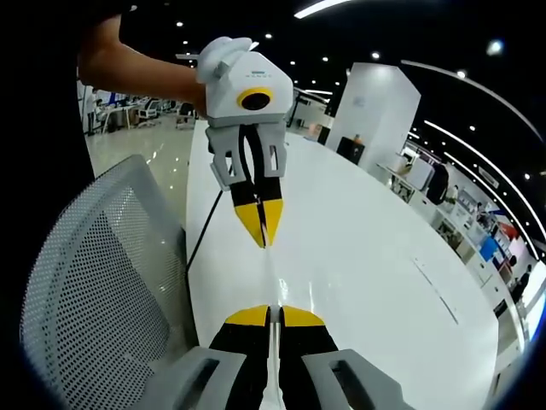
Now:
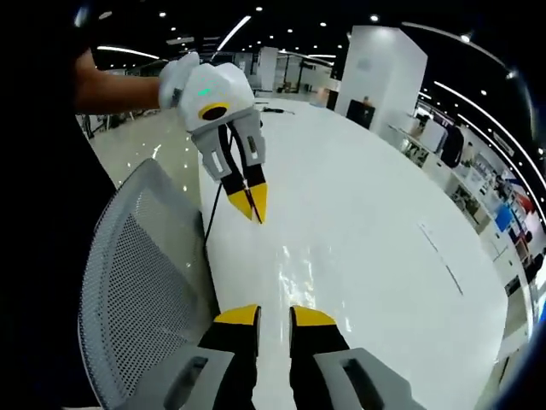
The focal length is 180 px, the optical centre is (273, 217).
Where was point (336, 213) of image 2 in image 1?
[332, 245]
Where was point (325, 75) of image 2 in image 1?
[319, 111]
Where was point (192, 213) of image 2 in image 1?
[175, 230]
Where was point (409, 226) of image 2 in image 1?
[403, 260]
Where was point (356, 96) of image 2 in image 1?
[347, 134]
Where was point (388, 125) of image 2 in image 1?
[376, 164]
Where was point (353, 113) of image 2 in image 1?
[343, 150]
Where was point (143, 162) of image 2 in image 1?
[132, 156]
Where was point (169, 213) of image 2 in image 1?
[149, 223]
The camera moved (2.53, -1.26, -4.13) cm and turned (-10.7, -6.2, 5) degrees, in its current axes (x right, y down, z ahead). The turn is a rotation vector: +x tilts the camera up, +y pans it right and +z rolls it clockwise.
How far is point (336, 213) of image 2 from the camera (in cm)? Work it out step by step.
Match in image 1: (332, 245)
Lens distortion: small
Without the rotation = (332, 245) rotated by (10.7, 6.2, -5) degrees = (355, 205)
Parallax in x = 355 - 336 = 19 px
Pixels from centre = 355 - 273 = 82 px
Depth = (focal length * move right - pixels from centre * move ahead) / parallax = (180 * 2.53 - 82 * (-4.13)) / 19 = (455.4 - (-338.66)) / 19 = 794.06 / 19 = 41.8 cm
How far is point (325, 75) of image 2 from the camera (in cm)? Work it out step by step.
Match in image 1: (319, 111)
Lens distortion: too large to triangulate
Depth by eye ~ 388.9 cm
